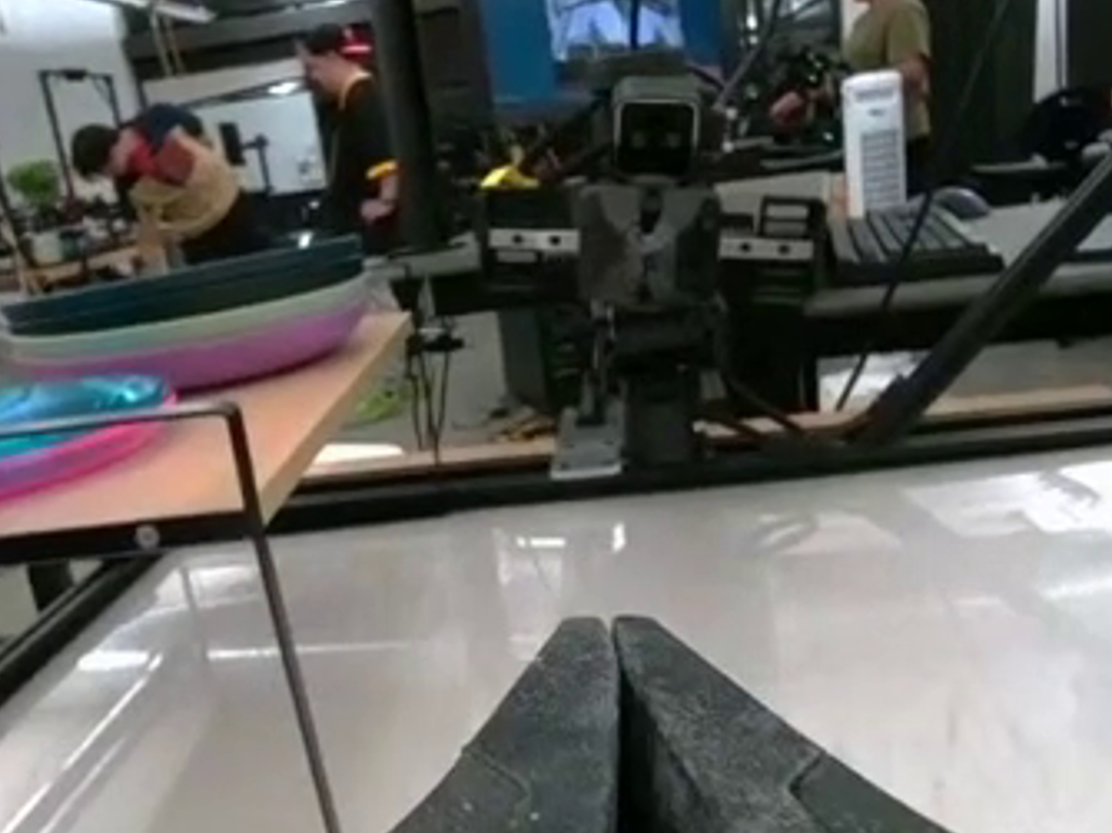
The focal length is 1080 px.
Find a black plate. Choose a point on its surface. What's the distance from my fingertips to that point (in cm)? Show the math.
Where the fingertips would meet: at (616, 687), depth: about 11.0 cm
Black plate: at (260, 277), depth: about 52.4 cm
Forward = object depth - fingertip depth = 52.4 - 11.0 = 41.4 cm
Right of the fingertips: about -13.5 cm
Down from the fingertips: about -12.8 cm
Distance = sqrt(forward^2 + right^2 + down^2) = sqrt(41.4^2 + (-13.5)^2 + (-12.8)^2) = 45.4 cm
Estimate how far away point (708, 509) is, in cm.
69.8
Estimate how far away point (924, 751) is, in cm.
41.4
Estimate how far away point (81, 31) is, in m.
4.315
